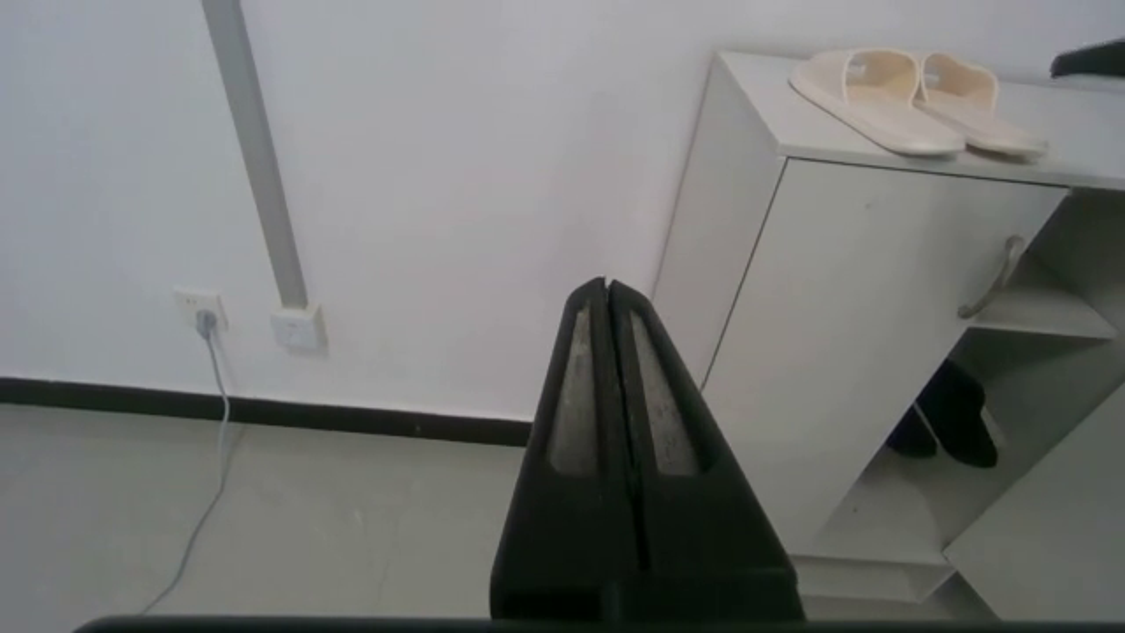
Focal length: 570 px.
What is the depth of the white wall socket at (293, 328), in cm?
83.1
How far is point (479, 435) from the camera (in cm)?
95.5
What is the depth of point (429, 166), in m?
0.669
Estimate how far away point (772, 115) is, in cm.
43.3
